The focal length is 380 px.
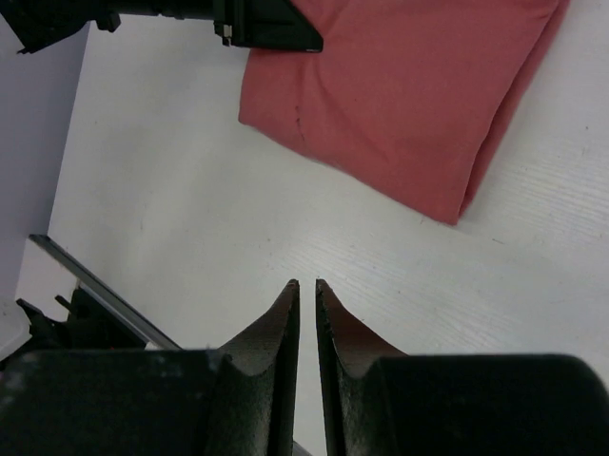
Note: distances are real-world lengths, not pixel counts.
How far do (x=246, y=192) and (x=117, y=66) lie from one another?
1.117 feet

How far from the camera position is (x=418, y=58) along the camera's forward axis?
12.55 inches

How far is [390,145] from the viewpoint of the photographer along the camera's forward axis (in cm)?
32.7

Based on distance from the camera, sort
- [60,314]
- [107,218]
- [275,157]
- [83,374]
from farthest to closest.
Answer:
[60,314]
[107,218]
[275,157]
[83,374]

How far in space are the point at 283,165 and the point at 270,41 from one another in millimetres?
122

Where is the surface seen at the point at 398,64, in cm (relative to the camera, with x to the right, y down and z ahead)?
(7.6, -15.0, 32.7)

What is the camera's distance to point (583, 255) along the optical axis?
26.9cm

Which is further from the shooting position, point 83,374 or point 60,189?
point 60,189

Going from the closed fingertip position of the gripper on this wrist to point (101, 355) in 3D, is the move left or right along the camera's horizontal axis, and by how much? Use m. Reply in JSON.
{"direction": "left", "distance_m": 0.018}

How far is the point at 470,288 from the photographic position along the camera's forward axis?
1.012 ft

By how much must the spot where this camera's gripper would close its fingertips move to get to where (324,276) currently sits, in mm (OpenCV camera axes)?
(14, 26, 231)

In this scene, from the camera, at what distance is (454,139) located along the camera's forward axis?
0.298 meters

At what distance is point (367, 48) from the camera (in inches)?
13.41

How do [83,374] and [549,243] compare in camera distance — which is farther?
[549,243]

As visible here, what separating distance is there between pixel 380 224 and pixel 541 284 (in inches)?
5.46

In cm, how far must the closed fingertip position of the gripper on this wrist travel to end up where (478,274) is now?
20.9

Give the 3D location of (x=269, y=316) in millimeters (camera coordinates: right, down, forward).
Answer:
(-12, 23, 105)

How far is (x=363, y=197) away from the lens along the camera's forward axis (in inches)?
14.17

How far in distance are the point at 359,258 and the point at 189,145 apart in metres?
0.277

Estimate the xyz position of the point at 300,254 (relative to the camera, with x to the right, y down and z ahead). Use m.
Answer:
(-0.013, 0.021, 0.396)

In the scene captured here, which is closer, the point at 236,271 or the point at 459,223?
the point at 459,223

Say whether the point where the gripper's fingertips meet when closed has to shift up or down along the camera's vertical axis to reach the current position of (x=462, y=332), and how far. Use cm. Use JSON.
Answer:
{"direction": "down", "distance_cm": 6.5}

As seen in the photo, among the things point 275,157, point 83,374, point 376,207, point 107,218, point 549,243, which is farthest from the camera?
point 107,218

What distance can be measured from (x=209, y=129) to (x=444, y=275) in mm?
329

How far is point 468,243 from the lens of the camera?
310mm

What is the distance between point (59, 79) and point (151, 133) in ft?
0.910

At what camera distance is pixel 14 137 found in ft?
2.072
